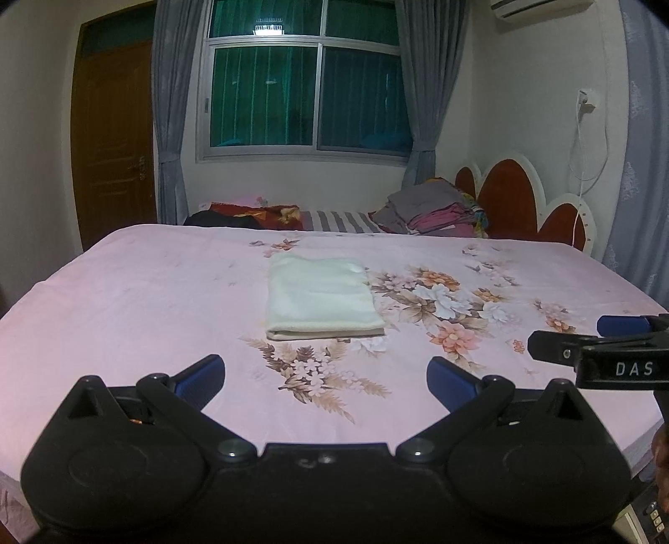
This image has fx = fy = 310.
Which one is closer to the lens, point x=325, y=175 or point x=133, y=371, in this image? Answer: point x=133, y=371
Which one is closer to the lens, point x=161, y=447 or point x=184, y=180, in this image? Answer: point x=161, y=447
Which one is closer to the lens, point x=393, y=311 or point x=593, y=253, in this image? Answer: point x=393, y=311
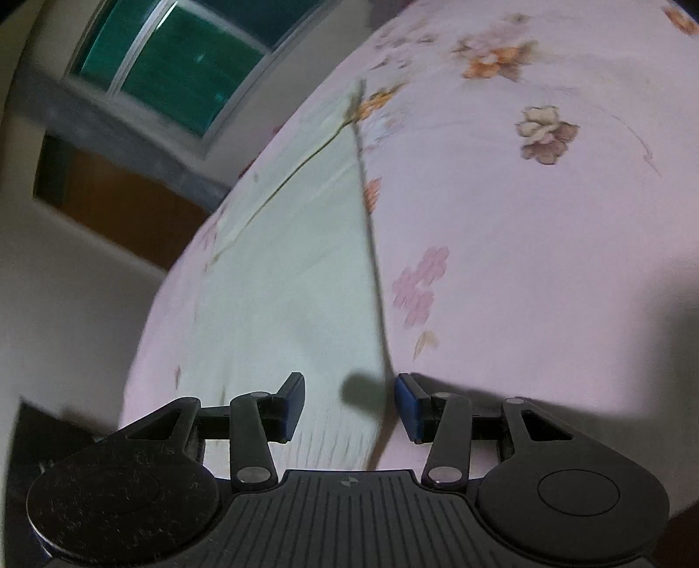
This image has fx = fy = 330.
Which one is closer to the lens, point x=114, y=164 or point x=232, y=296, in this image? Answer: point x=232, y=296
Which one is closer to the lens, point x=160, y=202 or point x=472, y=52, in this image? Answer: point x=472, y=52
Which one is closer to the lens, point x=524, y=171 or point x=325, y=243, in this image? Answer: point x=524, y=171
